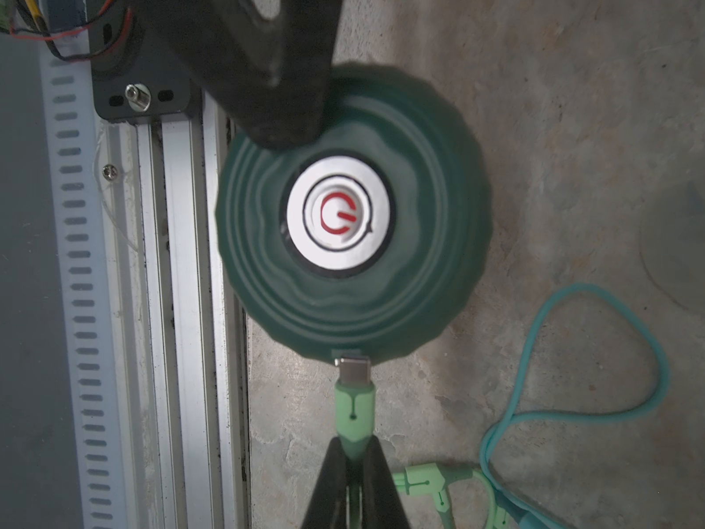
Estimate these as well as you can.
The Euclidean distance from the gripper fingertips to the dark green grinder at <354, 298> is 50mm.
The end effector reaches the green plug at <355, 403> with its fingertips after moving 1mm right, 25mm up and 5mm back.
